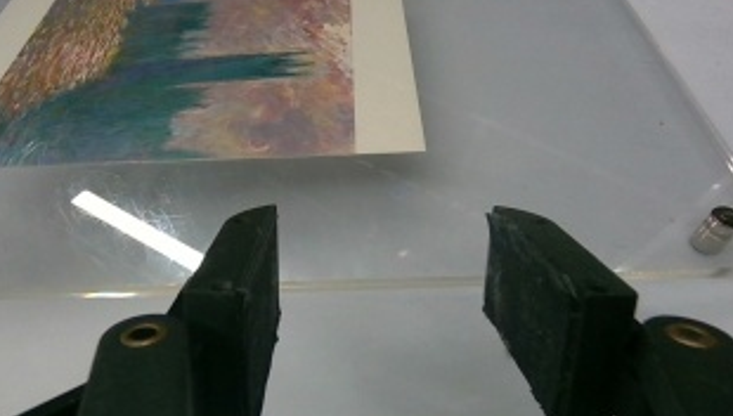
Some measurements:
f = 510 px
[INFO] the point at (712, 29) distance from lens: 0.22 metres
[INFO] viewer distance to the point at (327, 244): 0.18 metres
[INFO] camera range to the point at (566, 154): 0.19 metres
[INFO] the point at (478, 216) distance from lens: 0.18 metres
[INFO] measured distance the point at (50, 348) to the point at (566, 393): 0.17 metres
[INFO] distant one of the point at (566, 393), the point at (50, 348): the point at (50, 348)
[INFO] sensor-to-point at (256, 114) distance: 0.18 metres
